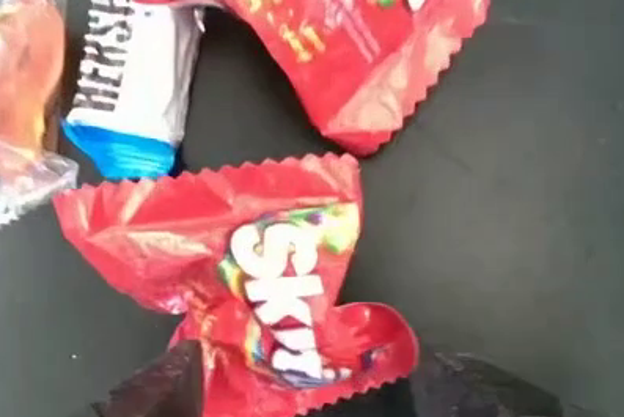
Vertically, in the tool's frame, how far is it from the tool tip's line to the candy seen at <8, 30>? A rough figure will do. Should be 7 centimeters up.
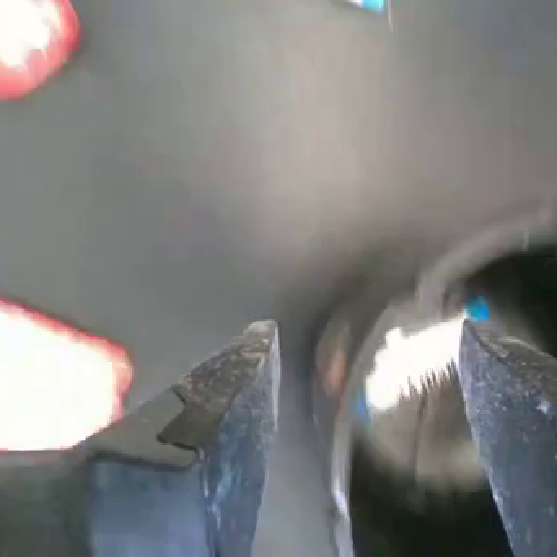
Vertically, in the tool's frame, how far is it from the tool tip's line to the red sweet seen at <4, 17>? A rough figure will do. Should be 8 centimeters up.
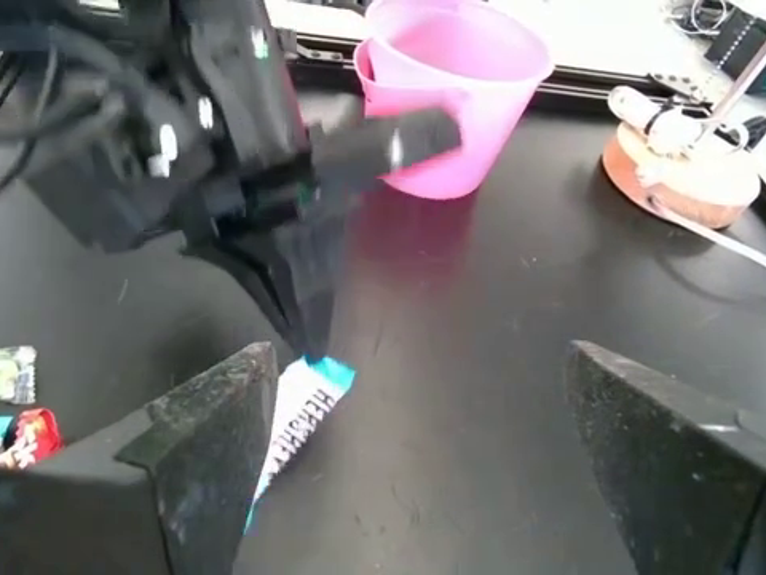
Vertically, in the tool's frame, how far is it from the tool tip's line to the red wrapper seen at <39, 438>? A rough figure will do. Should be 9 centimeters down.
